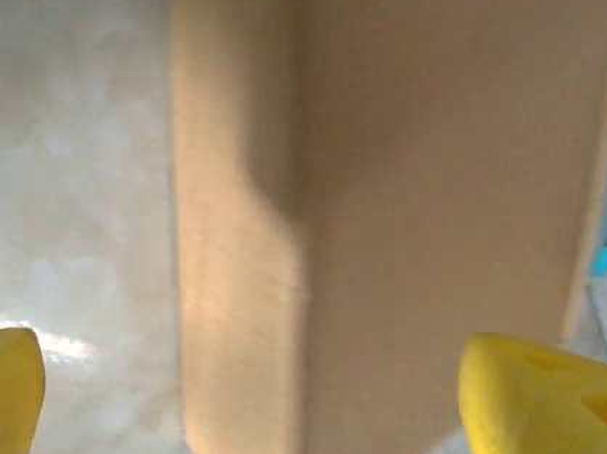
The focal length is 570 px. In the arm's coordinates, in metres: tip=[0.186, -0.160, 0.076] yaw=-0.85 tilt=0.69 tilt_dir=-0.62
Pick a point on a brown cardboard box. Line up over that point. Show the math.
Brown cardboard box: at (398, 109)
Spot straight below the gripper: (83, 222)
Gap right in the picture ≈ 0.055 m
Gap up in the picture ≈ 0.031 m
Picture right, in the arm's axes = (cos(yaw), sin(yaw)) = (cos(-0.85), sin(-0.85)) = (0.660, -0.751)
Picture up, in the arm's axes = (-sin(yaw), cos(yaw)) = (0.751, 0.660)
Move = gap right × picture right + gap up × picture up = 0.055 × (0.660, -0.751) + 0.031 × (0.751, 0.660) = (0.060, -0.021) m
Target = tip + move = (0.186, -0.160) + (0.060, -0.021) = (0.246, -0.181) m
Length of the move = √(0.060² + (-0.021)²) = 0.064 m
Lined up already (within 0.02 m)? 0.064 ≥ 0.02, so no
